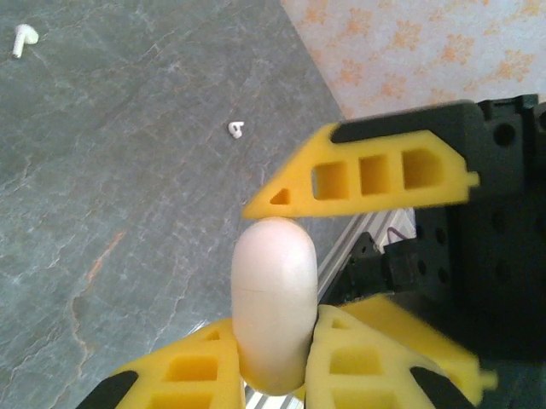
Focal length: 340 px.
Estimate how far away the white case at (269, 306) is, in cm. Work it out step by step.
Real span ≈ 2.0 cm
Edges: (232, 306), (316, 306)
Span in pixels = 316 - 232 = 84 px
Distance = focal length * real span / span in pixels = 340 * 2.0 / 84 = 8.1 cm
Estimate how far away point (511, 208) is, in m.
0.10
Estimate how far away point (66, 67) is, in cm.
32.2
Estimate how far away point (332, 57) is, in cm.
70.8
